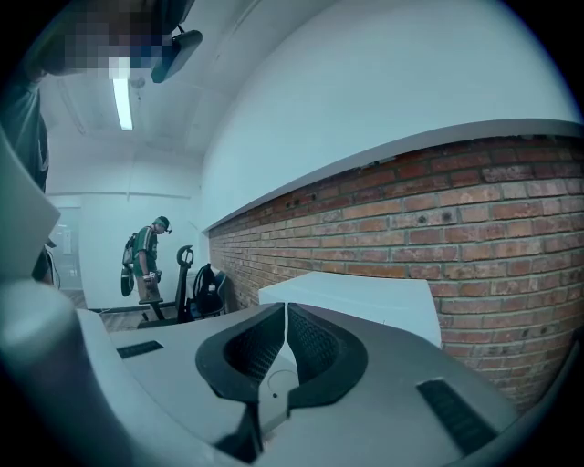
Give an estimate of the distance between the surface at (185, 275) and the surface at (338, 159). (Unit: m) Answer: About 1.213 meters.
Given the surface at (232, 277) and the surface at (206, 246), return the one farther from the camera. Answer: The surface at (206, 246) is the more distant one.
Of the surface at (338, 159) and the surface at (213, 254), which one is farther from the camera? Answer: The surface at (213, 254) sits farther back.
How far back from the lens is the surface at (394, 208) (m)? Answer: Roughly 0.436 meters from the viewpoint.
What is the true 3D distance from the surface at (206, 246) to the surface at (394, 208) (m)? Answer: Around 2.960 meters, point to point.
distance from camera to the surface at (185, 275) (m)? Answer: The surface at (185, 275) sits about 0.893 meters away.
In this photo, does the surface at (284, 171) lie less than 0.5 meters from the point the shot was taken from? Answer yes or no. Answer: No.
